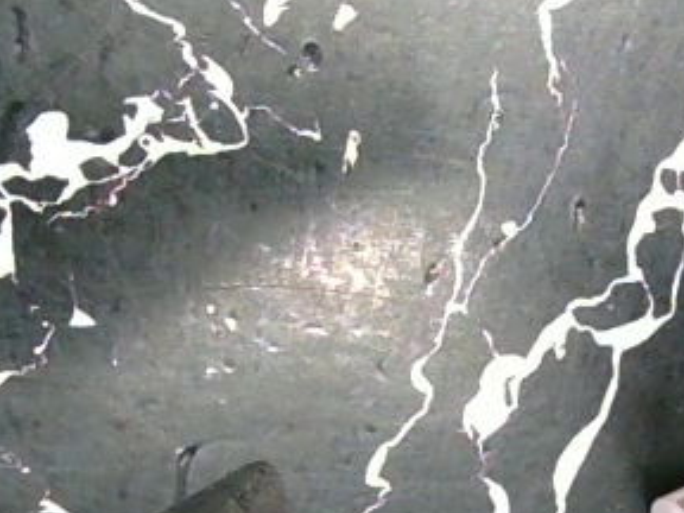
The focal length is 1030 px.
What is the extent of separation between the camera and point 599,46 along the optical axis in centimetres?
20.3

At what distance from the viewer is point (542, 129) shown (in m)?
0.206

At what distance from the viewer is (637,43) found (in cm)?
20.5

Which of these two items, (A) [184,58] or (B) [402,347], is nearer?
(A) [184,58]

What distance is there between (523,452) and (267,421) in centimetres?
5.9

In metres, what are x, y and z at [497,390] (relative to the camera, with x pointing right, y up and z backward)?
(0.034, -0.029, -0.222)

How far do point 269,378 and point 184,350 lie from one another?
0.017m

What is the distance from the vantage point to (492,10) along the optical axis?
0.643 feet

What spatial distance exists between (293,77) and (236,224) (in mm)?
28

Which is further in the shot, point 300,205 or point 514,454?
point 514,454

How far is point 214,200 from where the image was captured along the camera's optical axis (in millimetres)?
194

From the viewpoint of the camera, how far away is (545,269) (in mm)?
216

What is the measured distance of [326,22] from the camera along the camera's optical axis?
190 mm

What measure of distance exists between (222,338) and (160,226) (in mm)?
24

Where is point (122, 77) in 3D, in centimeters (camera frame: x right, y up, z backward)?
(-3.4, 2.9, -18.4)

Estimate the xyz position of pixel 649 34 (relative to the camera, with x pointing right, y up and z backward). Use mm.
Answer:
(62, 45, -205)

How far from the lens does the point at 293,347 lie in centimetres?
20.7

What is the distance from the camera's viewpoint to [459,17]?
7.66 inches

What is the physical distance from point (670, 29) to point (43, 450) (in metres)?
0.146

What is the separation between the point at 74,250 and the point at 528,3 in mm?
93

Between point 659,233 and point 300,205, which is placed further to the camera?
point 659,233
